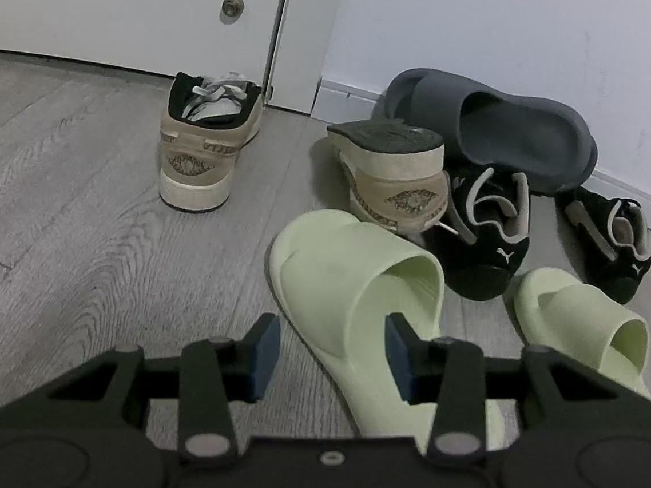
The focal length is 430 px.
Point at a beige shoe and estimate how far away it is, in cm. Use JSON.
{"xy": [391, 162], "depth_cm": 33.0}
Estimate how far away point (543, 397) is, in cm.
6.9
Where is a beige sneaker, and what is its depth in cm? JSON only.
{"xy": [210, 118], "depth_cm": 38.0}
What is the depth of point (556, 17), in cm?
47.9
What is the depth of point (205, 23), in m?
0.530
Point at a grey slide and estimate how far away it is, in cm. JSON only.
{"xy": [541, 138], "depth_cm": 44.7}
